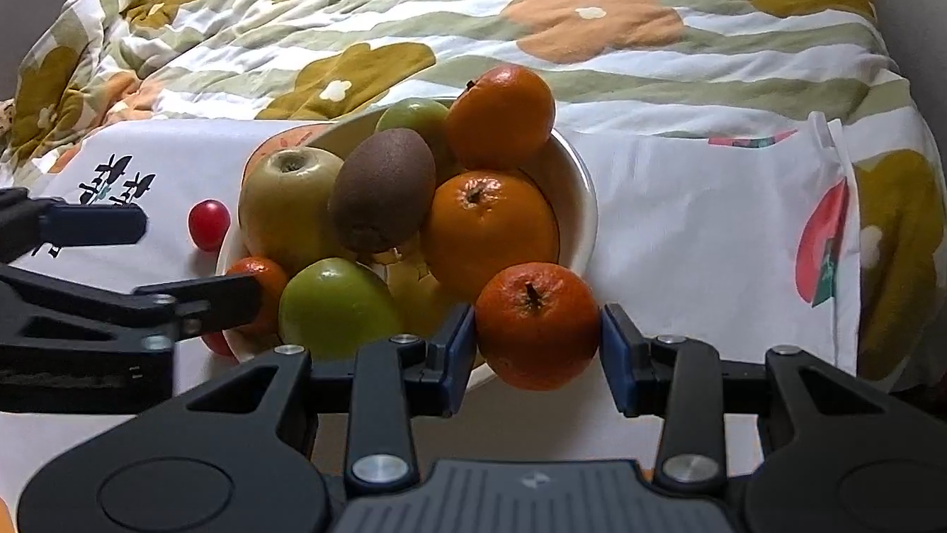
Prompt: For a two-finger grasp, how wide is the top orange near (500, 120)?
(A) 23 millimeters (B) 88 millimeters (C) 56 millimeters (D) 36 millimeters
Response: C

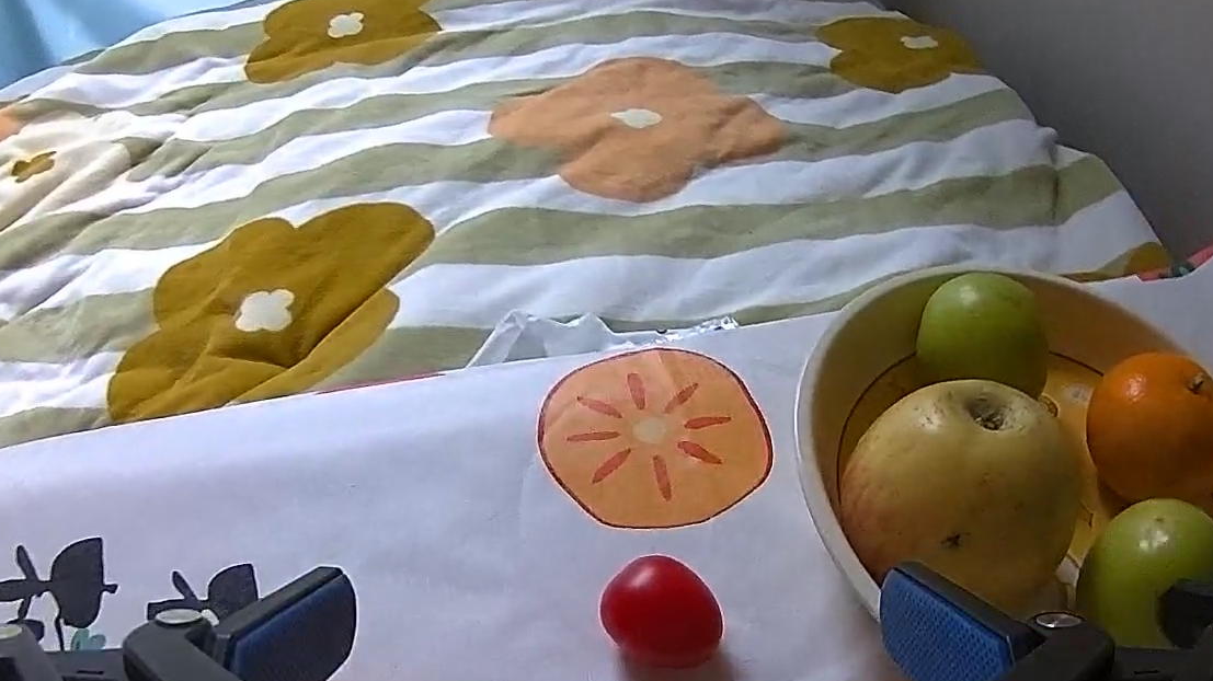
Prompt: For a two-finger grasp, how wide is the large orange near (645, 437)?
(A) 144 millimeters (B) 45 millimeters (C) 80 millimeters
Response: C

